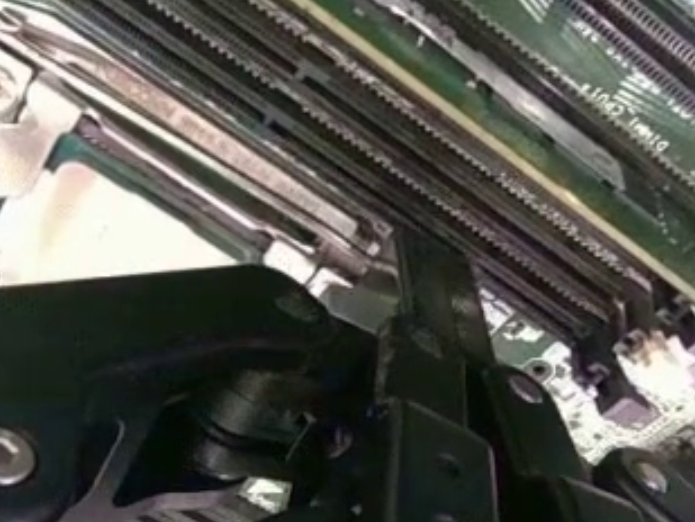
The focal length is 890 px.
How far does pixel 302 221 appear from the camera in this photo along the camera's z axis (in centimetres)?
16.6

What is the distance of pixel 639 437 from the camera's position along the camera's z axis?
0.187 meters

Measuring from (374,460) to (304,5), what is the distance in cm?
7.7

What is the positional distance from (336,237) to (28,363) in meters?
0.091

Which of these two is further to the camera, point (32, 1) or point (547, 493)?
point (32, 1)

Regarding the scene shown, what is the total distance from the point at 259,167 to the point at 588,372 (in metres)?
0.071

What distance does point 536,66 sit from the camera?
0.145 metres

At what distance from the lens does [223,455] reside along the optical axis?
0.359ft

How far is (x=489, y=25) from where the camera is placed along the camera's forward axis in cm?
14.4

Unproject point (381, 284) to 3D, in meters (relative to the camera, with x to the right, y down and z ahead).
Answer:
(0.006, 0.004, 0.156)

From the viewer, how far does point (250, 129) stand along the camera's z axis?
0.522ft

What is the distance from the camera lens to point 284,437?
11.2 cm

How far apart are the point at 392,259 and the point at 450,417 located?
48 millimetres

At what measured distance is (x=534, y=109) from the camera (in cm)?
14.7

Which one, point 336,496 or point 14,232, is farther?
point 14,232

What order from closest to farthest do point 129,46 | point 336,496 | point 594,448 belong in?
point 336,496
point 129,46
point 594,448

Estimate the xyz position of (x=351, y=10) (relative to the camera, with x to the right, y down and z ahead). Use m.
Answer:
(0.001, -0.039, 0.144)

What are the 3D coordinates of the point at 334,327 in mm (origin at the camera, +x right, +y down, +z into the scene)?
(-2, 9, 122)

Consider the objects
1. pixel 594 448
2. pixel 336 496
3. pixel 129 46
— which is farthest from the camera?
pixel 594 448

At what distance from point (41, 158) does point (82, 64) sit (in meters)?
0.019

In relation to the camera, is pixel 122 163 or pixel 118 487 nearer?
pixel 118 487

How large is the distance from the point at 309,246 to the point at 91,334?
80mm

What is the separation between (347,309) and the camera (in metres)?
0.148
